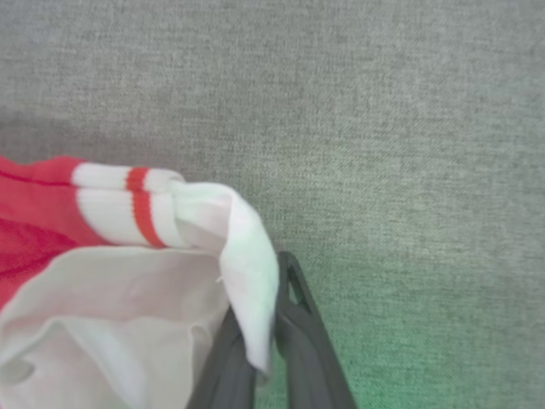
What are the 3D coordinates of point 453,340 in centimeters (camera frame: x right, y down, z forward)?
(5.5, 4.1, 9.9)

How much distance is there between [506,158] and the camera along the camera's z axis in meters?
0.108

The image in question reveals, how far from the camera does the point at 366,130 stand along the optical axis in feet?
0.355

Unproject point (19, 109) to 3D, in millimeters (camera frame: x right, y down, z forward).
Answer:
(-87, -33, 108)

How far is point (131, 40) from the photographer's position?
0.113 m

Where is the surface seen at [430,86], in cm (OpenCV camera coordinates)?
(5.4, -4.0, 11.1)

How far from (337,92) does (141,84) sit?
6.6cm

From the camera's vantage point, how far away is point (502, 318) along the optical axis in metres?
0.100

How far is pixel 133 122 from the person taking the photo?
0.107 m

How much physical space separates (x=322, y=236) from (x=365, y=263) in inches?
0.61

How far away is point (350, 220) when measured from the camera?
0.103 meters

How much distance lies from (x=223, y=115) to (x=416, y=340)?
0.093 metres

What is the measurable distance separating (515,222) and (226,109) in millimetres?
100

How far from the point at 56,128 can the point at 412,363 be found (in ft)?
0.446

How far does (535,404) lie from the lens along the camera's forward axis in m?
0.097

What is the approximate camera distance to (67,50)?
0.367 ft

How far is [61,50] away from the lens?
112mm

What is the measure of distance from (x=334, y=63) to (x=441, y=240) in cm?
6.8
